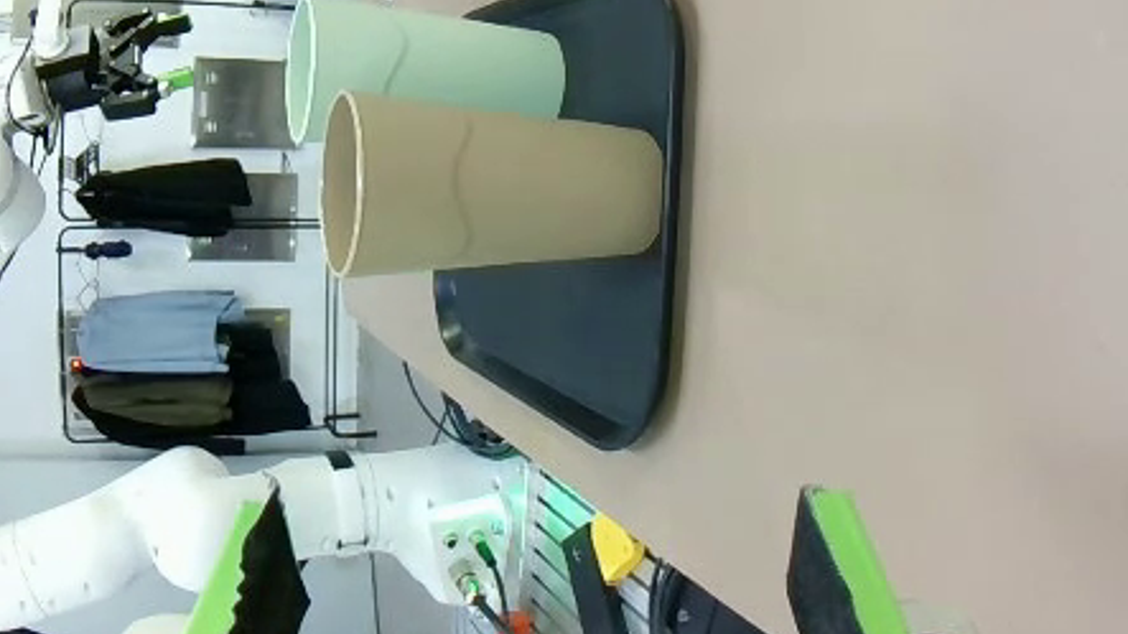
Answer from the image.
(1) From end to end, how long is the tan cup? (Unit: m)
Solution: 0.168 meters
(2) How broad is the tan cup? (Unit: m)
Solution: 0.070 meters
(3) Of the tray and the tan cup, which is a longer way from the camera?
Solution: The tray
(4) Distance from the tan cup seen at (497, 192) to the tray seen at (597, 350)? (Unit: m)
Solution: 0.145 meters
